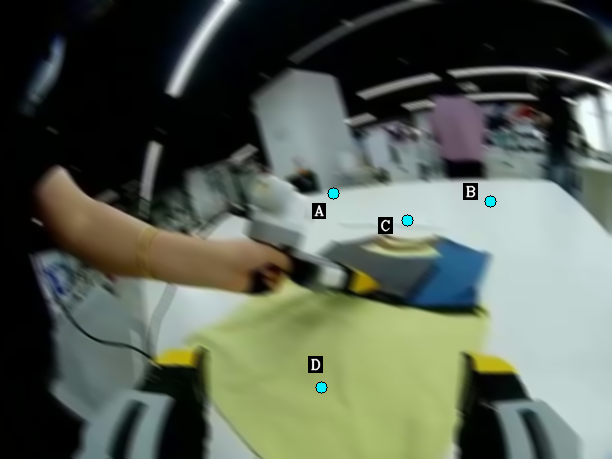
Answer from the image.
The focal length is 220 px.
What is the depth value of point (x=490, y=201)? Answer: approx. 48.8 cm
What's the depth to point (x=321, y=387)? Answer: approx. 17.3 cm
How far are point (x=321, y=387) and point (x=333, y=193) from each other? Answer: approx. 117.2 cm
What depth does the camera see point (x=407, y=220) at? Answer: approx. 53.7 cm
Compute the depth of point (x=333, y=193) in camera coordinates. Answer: approx. 127.9 cm
